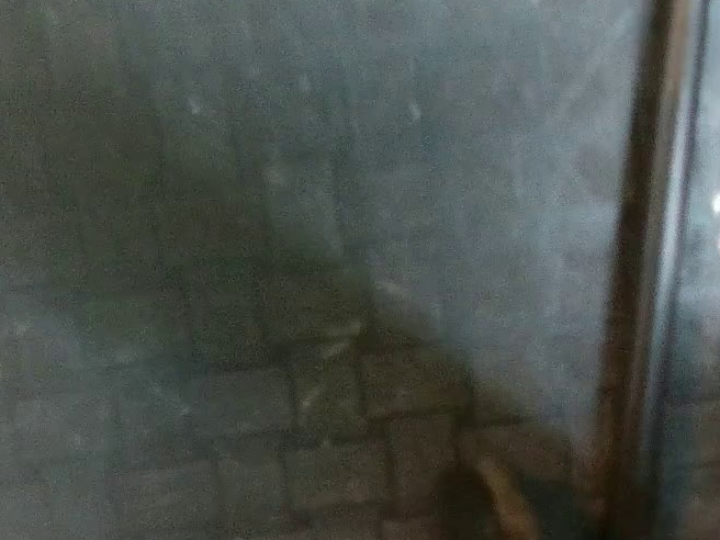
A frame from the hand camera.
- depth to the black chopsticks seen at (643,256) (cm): 11
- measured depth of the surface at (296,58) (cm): 10
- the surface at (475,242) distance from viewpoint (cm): 11
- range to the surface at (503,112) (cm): 10
